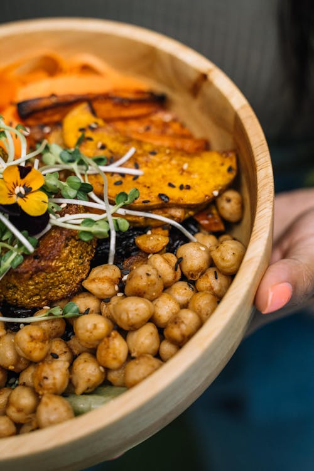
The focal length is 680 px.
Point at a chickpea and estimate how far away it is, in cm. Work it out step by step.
Location: (86, 373)
Endpoints: (85, 392), (88, 353)
Size in the image = sqrt((88 - 85)**2 + (392 - 353)**2) = 39 px
Actual size ~ 1.2 cm
Depth = focal length * actual size / size in the image = 680 * 1.2 / 39 = 20.9 cm
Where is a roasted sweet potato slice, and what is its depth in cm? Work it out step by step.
Location: (156, 166)
Endpoints: (64, 136), (222, 189)
Size in the image = sqrt((222 - 64)**2 + (189 - 136)**2) = 167 px
Actual size ~ 6.0 cm
Depth = focal length * actual size / size in the image = 680 * 6.0 / 167 = 24.4 cm
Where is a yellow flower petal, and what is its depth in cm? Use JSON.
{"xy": [34, 203], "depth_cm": 21.0}
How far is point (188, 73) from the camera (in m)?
0.27
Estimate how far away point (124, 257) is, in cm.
23.4
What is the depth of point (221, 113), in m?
0.26
